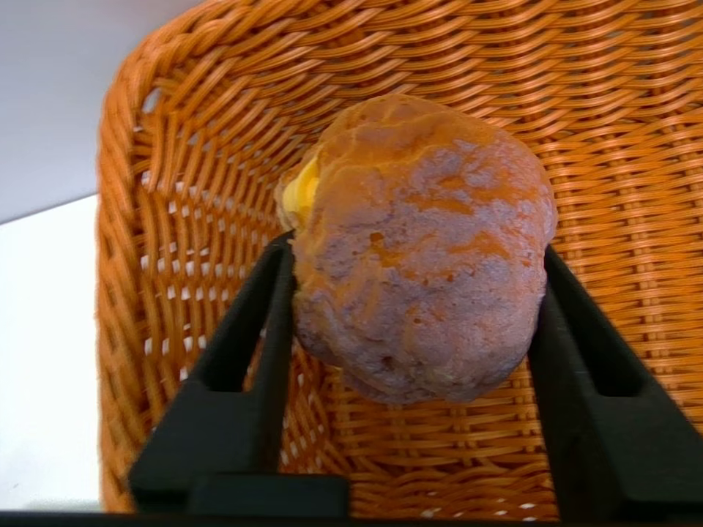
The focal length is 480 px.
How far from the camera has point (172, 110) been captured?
16.0 centimetres

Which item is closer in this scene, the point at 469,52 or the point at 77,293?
the point at 469,52

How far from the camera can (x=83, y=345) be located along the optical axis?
0.854 ft

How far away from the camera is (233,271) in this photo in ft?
0.575

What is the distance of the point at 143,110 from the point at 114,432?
9.9cm

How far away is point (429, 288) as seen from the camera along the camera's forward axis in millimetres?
92

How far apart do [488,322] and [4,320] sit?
11.87 inches

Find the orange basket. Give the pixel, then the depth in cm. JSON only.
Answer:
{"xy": [658, 183], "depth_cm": 17.6}

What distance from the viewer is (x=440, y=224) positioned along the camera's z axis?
9.5 cm

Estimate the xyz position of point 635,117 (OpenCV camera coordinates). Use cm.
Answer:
(11.0, -5.6, 18.0)

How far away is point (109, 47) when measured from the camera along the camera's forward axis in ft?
0.552

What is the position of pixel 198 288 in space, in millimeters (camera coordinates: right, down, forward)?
(-51, 8, 159)

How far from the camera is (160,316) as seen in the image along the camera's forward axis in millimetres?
144

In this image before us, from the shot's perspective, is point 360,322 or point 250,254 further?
point 250,254

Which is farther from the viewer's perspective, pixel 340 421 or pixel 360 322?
pixel 340 421

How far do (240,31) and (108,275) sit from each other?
0.277ft

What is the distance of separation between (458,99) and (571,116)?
46 millimetres

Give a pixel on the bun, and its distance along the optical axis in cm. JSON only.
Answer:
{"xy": [420, 248], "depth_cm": 9.4}

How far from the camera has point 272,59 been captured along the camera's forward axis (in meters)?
0.160
